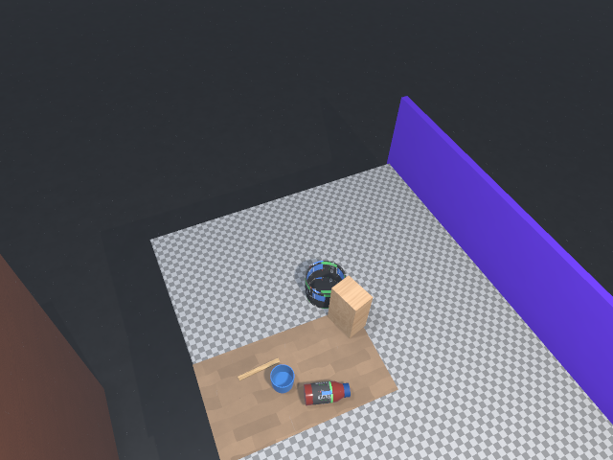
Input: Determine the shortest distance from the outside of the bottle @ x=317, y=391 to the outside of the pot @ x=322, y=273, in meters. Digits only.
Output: 0.198
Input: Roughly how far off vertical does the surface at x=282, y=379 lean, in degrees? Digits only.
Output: 90
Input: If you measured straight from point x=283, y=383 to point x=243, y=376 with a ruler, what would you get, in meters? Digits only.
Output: 0.094
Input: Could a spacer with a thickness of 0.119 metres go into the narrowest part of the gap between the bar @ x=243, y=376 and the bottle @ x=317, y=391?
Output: No
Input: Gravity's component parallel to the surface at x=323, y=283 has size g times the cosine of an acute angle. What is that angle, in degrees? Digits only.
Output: 90
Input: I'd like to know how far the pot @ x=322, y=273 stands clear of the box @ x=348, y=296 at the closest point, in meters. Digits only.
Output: 0.007
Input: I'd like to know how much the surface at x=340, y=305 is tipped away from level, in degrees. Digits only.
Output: 90
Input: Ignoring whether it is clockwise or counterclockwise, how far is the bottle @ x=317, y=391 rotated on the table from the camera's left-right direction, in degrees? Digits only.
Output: 7
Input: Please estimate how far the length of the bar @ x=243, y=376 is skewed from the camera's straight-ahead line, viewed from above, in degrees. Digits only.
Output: 60
